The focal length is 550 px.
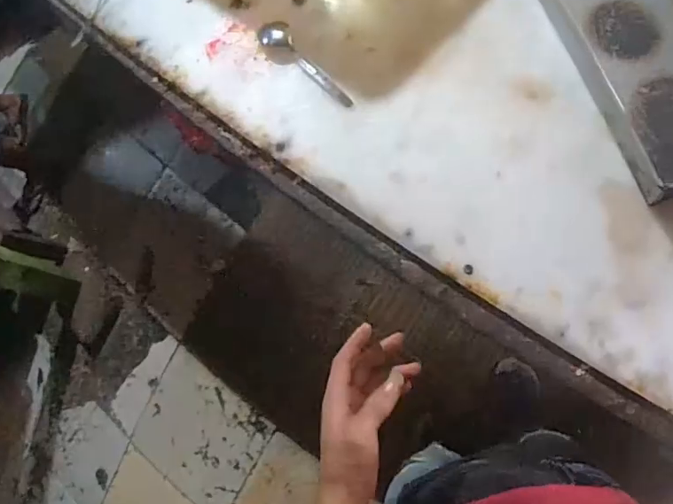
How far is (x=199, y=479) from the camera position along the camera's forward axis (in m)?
1.579

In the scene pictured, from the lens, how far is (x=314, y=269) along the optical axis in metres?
1.504

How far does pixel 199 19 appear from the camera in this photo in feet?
2.165

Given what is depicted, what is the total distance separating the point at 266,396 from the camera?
60.29 inches

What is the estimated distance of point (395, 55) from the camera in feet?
1.877

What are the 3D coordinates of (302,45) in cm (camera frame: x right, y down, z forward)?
(-4.8, -23.4, 60.2)

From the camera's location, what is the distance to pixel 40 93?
2.229m

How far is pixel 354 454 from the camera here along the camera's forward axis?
39.9 centimetres

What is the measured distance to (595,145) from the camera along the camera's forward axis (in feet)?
1.597

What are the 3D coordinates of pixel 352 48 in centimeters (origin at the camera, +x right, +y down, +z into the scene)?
(0.9, -22.8, 58.9)

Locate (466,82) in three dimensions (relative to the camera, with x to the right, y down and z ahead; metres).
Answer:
(0.132, -0.179, 0.543)

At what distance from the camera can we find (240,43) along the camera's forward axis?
0.631 meters
